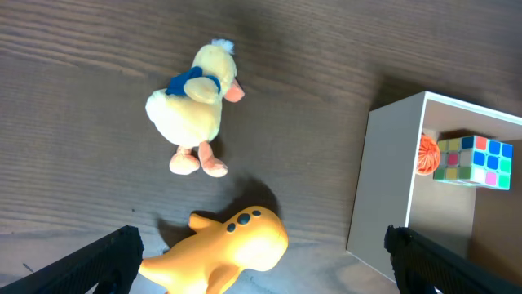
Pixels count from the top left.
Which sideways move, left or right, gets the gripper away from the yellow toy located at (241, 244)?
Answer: right
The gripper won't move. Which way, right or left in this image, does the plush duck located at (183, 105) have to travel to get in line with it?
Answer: right
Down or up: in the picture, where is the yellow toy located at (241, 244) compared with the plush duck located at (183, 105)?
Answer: down
